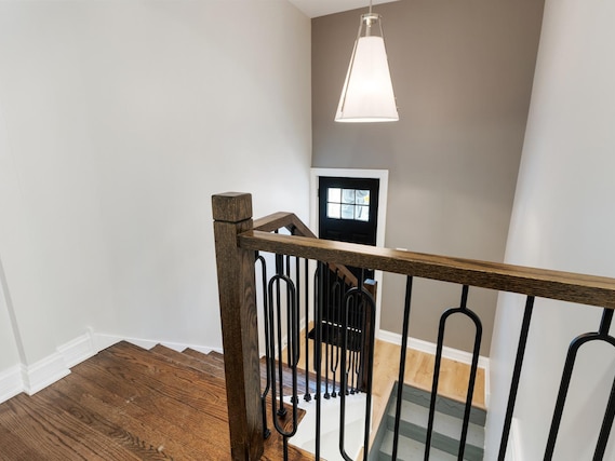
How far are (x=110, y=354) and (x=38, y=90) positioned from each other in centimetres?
152

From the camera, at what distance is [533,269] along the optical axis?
2.34 feet

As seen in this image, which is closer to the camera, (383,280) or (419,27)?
(419,27)

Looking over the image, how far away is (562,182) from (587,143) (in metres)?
0.31

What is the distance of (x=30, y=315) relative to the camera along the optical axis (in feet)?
5.44

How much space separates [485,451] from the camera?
107 inches

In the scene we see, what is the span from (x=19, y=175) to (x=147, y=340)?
131 centimetres

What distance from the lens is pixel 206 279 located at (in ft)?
8.85

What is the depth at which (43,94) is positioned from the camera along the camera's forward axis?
1629 mm

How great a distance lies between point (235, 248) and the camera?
102 centimetres

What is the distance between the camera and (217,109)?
2.61 m

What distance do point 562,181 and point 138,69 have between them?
7.87 ft

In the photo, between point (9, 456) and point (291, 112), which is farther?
point (291, 112)

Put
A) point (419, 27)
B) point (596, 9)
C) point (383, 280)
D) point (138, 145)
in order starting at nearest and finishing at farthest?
point (596, 9)
point (138, 145)
point (419, 27)
point (383, 280)

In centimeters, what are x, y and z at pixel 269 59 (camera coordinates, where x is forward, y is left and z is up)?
(316, 37, 167)

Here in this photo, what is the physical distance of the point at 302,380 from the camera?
235 centimetres

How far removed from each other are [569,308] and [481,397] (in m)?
2.75

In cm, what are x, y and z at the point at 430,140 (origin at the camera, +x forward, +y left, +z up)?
(346, -132, 96)

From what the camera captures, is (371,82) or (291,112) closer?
(371,82)

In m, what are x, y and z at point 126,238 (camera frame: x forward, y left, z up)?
(2.10, 1.17, -0.05)

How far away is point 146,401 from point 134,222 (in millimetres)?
1078

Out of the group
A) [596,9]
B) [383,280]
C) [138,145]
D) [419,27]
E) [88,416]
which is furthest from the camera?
[383,280]

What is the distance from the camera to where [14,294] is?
5.20 feet
